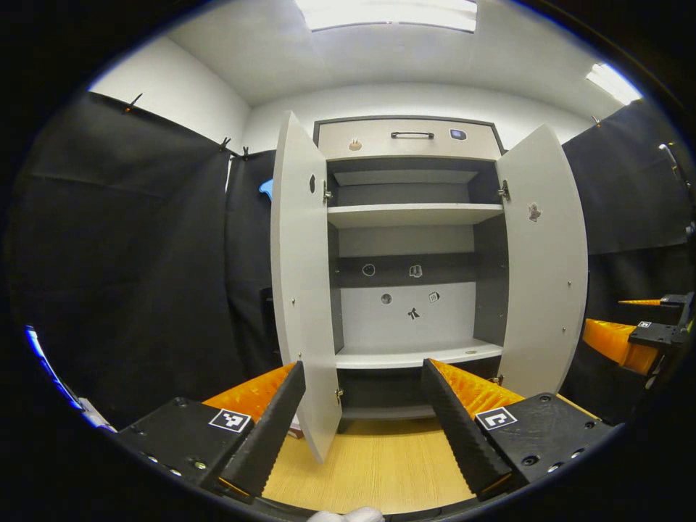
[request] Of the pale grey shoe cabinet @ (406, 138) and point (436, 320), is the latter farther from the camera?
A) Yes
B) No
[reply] A) Yes
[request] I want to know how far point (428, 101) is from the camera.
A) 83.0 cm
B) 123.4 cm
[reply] B) 123.4 cm
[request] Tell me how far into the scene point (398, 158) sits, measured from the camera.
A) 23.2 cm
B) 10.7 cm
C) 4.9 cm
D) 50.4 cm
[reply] D) 50.4 cm
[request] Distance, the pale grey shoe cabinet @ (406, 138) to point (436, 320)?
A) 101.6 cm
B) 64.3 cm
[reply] B) 64.3 cm
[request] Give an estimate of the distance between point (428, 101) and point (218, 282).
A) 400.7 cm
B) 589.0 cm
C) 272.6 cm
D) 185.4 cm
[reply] D) 185.4 cm
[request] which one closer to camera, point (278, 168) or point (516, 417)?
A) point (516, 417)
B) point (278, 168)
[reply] A) point (516, 417)
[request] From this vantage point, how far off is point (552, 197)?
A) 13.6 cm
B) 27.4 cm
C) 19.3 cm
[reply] B) 27.4 cm
